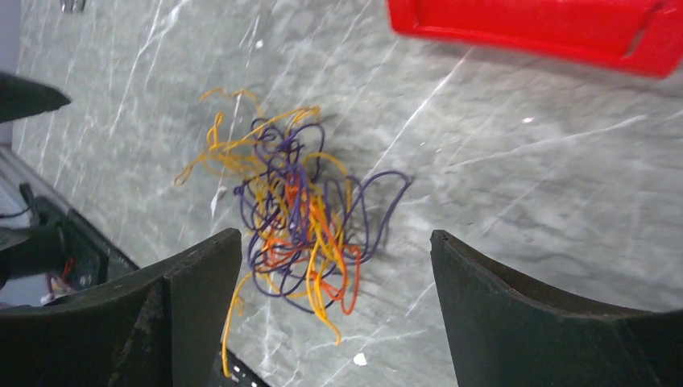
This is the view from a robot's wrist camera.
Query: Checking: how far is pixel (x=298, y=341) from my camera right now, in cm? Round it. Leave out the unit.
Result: 26
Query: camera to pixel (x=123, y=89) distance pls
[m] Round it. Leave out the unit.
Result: 0.38
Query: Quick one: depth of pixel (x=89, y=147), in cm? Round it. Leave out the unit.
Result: 43
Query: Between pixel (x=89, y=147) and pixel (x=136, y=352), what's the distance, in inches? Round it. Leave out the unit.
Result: 18
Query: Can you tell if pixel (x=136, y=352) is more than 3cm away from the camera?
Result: yes
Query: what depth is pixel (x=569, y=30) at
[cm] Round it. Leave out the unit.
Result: 14
